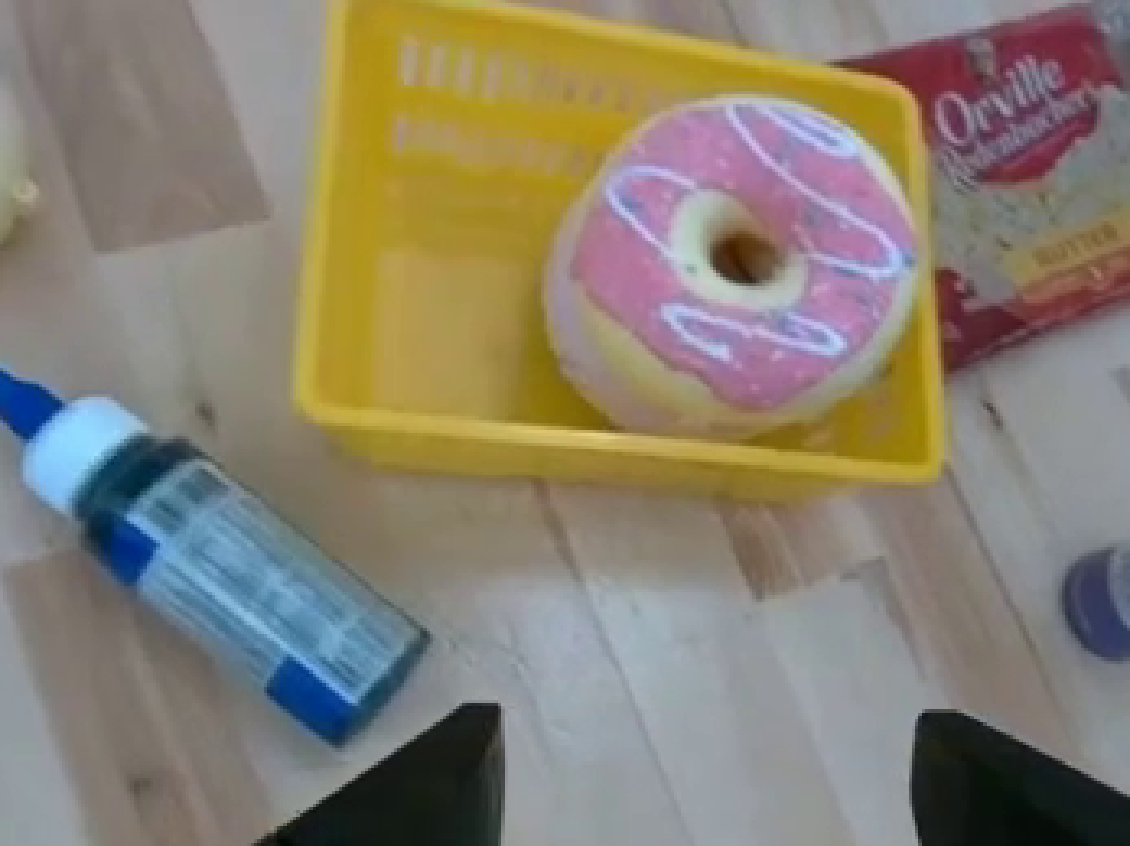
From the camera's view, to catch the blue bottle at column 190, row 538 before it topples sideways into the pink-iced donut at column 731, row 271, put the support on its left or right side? right
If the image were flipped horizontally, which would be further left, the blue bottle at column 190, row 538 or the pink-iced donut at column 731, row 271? the pink-iced donut
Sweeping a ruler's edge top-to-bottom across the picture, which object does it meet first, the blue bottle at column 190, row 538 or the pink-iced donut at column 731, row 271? the pink-iced donut
